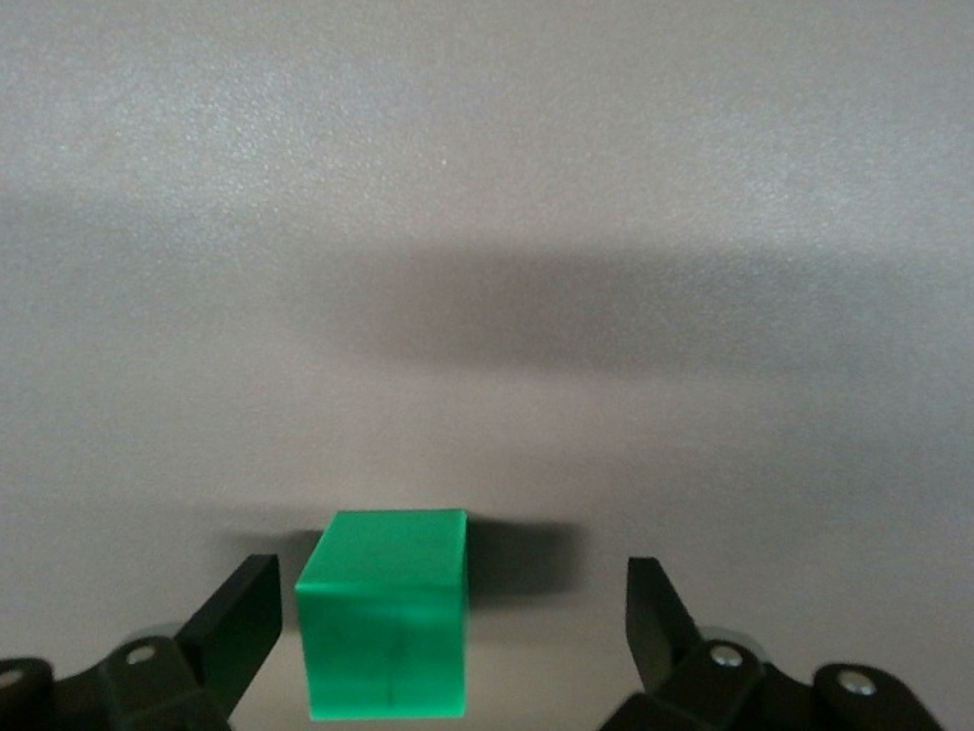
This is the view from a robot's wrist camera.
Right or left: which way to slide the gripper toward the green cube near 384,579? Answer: left
